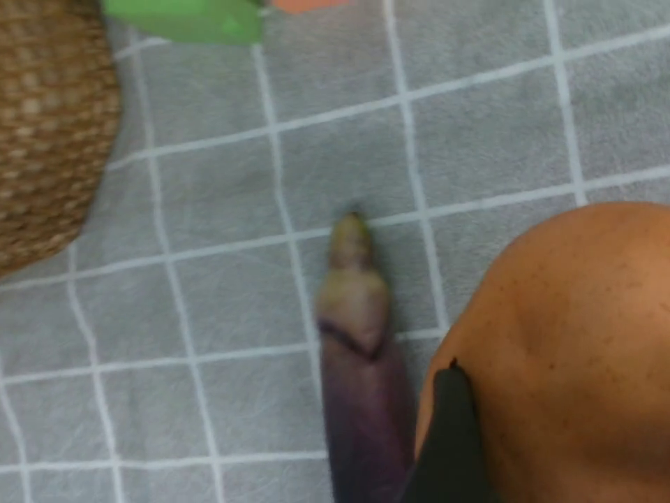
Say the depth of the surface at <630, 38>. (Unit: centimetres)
approx. 18.6cm
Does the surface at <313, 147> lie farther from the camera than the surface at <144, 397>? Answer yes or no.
no
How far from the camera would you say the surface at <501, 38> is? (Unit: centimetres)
approx. 20.2cm
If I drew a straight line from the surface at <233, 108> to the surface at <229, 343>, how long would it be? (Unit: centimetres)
approx. 9.1cm
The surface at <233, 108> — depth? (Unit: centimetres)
approx. 24.4cm
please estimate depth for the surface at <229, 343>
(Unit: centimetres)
approx. 25.2cm
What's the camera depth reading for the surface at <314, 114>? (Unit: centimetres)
approx. 23.1cm
